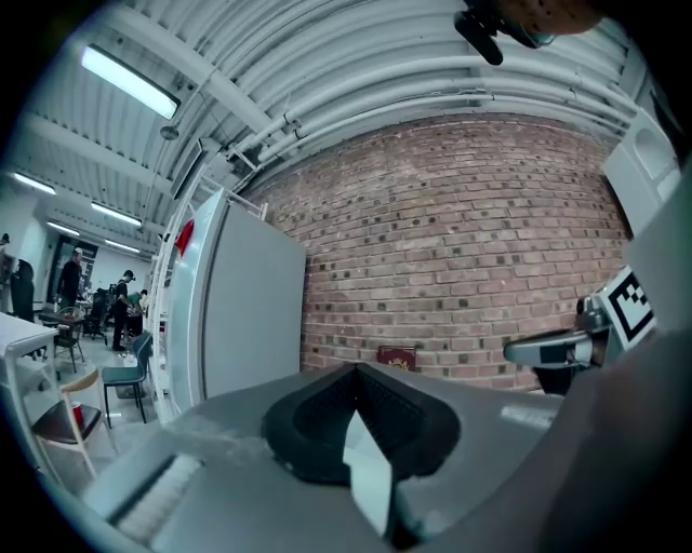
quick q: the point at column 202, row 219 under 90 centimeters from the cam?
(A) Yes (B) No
A
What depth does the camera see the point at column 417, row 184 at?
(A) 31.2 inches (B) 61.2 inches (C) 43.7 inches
A
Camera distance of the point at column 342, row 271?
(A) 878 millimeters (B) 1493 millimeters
A
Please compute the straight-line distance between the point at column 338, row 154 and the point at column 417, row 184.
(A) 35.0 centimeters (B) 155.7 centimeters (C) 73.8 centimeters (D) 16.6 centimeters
C
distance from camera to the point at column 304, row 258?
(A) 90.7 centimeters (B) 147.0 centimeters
A
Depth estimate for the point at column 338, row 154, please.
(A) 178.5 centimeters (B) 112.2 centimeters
B
